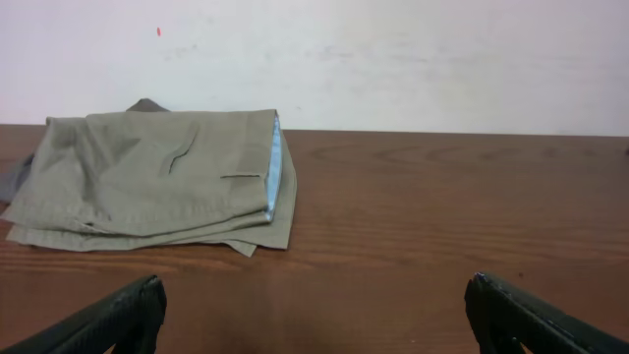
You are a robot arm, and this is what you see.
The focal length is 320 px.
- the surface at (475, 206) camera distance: 17 inches
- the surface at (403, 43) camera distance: 21 inches
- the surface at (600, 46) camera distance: 22 inches
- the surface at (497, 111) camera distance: 24 inches
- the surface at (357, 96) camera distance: 23 inches
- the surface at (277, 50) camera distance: 21 inches
